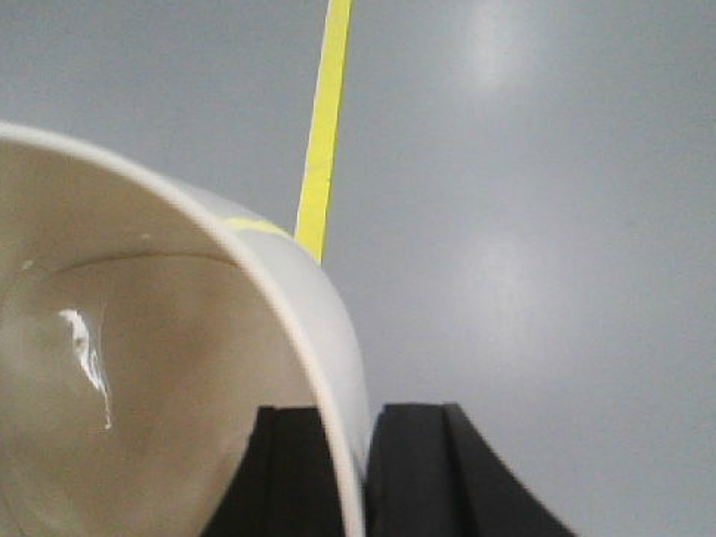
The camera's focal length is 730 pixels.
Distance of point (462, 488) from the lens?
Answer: 9.2 centimeters.
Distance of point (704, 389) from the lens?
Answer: 121.8 centimeters.
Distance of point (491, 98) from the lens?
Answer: 153.1 centimeters.
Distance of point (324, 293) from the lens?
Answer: 15.9 centimeters.
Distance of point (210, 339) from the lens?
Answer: 20.7 centimeters.
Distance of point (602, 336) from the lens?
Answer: 125.7 centimeters.
